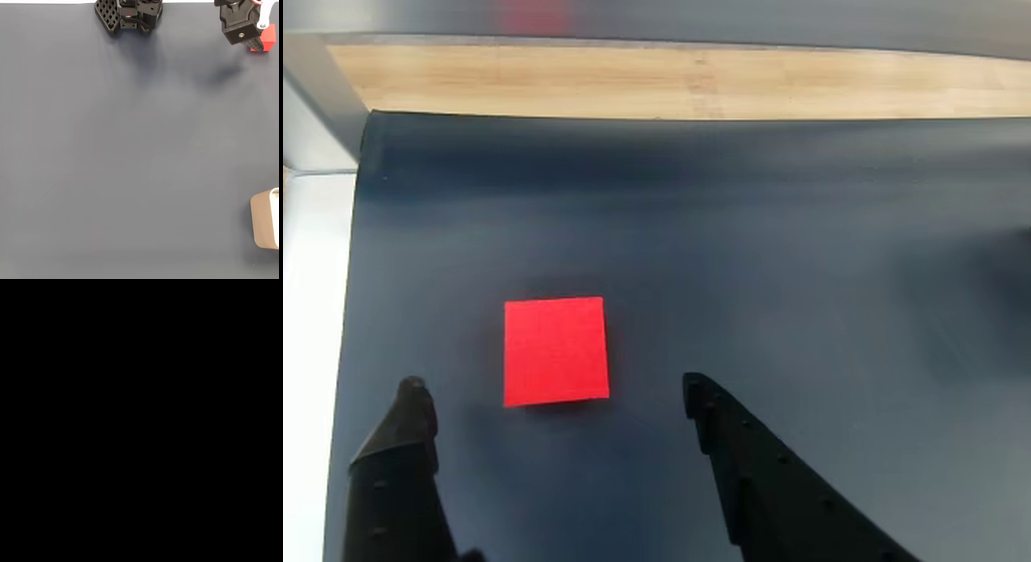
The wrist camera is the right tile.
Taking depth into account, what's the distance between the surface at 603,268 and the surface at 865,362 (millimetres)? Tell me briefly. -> Measured in 3D, the distance from the surface at 603,268 to the surface at 865,362 is 103 mm.
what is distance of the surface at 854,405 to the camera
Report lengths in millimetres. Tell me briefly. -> The surface at 854,405 has a depth from the camera of 203 mm.
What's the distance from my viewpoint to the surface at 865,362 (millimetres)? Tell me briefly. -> Along the camera's viewing axis, the surface at 865,362 is 210 mm out.
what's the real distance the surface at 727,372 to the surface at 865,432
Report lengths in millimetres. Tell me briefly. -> The Euclidean distance from the surface at 727,372 to the surface at 865,432 measures 52 mm.
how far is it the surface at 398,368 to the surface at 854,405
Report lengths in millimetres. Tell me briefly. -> distance from the surface at 398,368 to the surface at 854,405 is roughly 159 mm
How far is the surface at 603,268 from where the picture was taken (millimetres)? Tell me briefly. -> From where the picture was taken, the surface at 603,268 is about 204 mm away.
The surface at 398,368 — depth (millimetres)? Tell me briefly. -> Along the camera's viewing axis, the surface at 398,368 is 178 mm out.
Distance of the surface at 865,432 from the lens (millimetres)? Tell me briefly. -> The z-distance from the camera to the surface at 865,432 is 199 mm.
